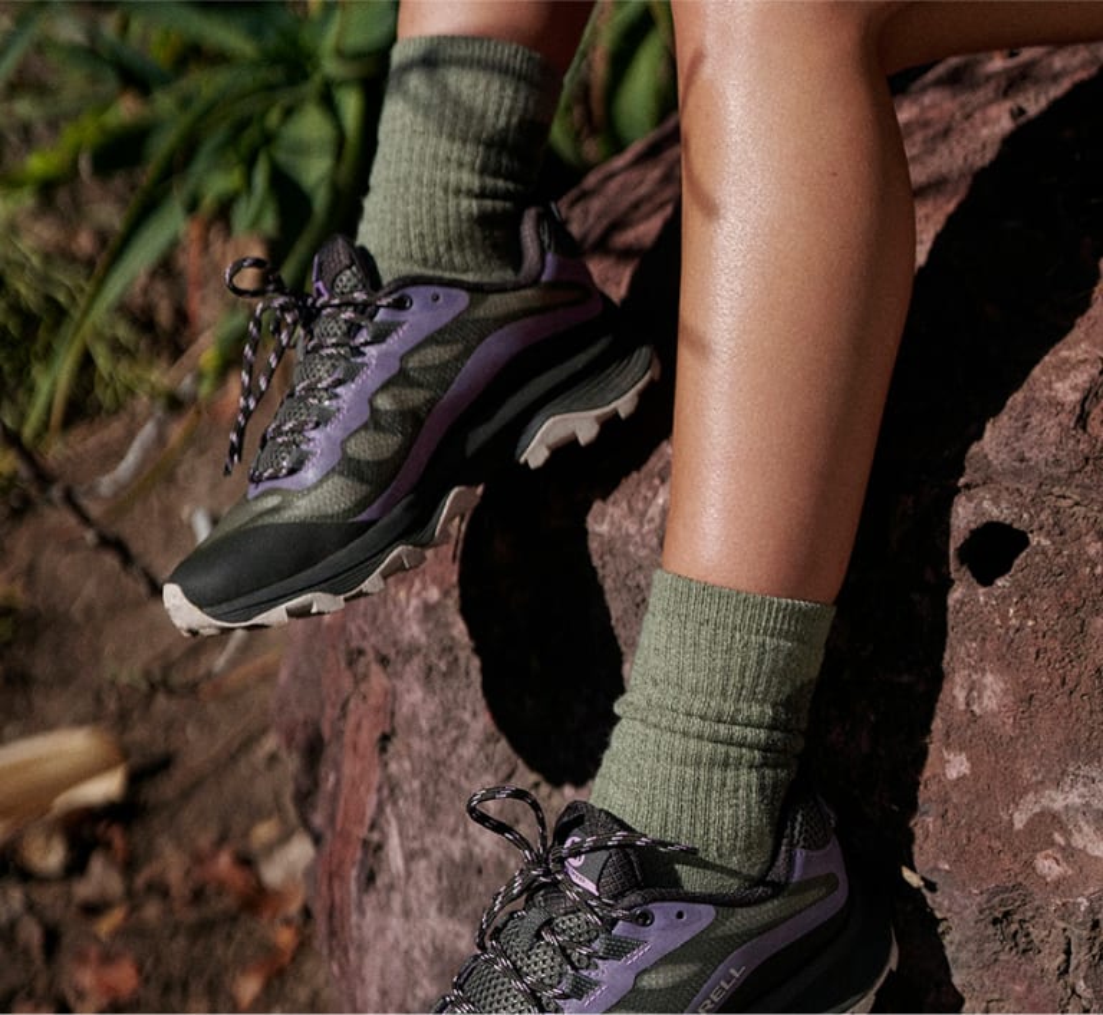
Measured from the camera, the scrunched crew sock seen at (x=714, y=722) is 77.1 cm away.
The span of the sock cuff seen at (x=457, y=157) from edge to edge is 7.6 cm.
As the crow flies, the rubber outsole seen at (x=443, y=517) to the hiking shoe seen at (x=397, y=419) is 5.2 cm.
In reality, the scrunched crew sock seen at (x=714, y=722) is 8.0 cm wide.
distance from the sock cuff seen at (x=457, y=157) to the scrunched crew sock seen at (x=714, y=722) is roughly 28.9 cm
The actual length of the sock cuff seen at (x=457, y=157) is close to 11.2 cm.
